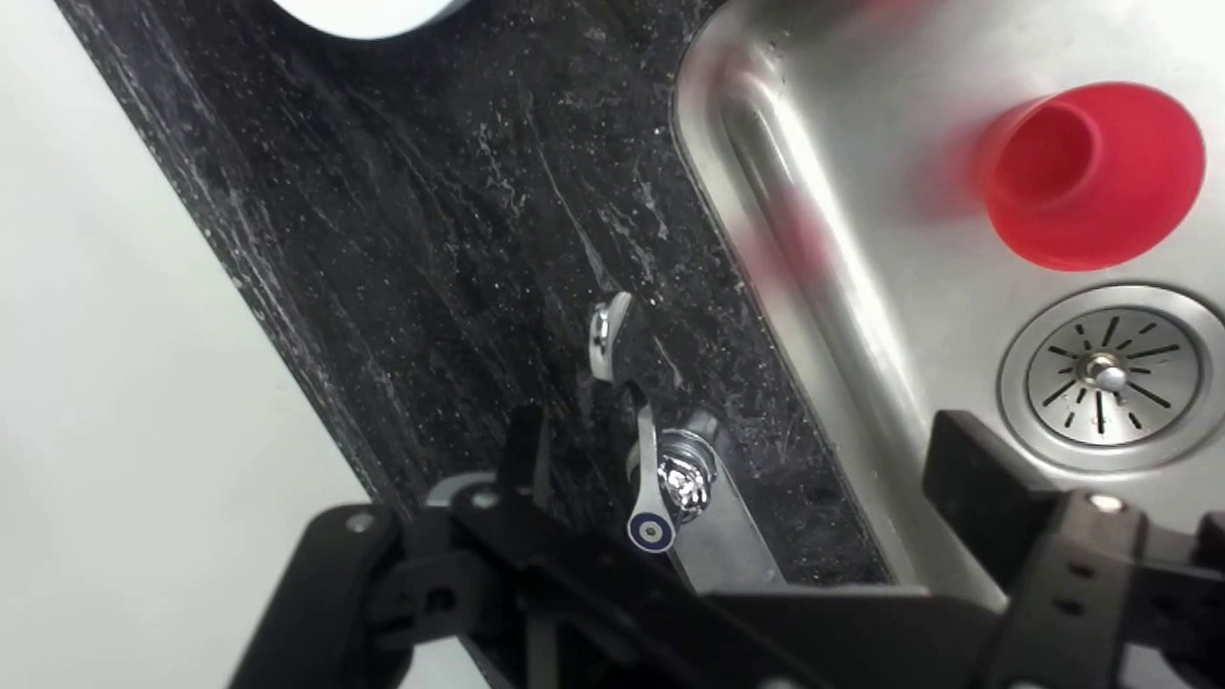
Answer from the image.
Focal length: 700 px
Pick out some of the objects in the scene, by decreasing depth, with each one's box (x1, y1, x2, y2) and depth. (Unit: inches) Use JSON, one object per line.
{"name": "metal sink", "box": [677, 0, 1225, 602], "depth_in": 14.8}
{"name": "red plastic cup", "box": [976, 82, 1205, 271], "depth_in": 14.0}

